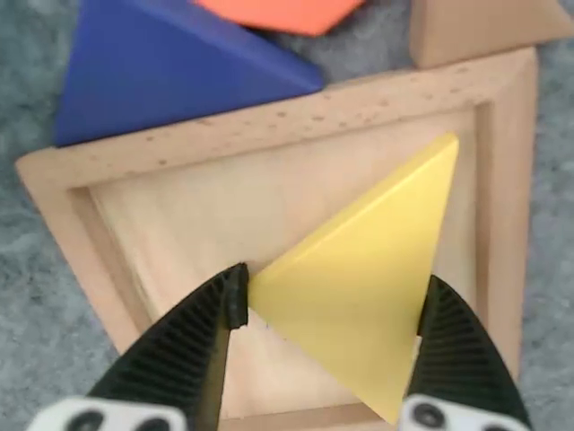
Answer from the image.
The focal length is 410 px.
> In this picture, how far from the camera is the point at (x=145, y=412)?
7.4 centimeters
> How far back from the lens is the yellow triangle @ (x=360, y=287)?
11.5 centimeters
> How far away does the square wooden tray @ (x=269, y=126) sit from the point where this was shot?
10.8 centimeters
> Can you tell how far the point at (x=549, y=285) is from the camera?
13.5 centimeters
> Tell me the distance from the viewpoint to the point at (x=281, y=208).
12.6 centimeters
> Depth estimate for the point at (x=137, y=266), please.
13.4 centimeters
